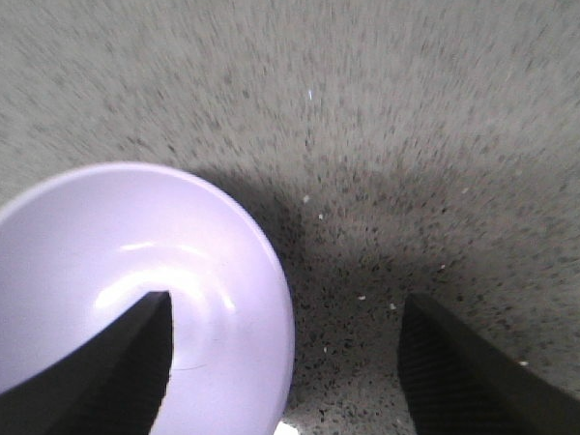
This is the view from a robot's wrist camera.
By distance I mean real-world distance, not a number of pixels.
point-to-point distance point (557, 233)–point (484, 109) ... 0.07 m
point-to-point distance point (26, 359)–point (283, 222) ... 0.12 m
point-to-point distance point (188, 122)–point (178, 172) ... 0.08 m
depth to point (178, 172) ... 0.19 m
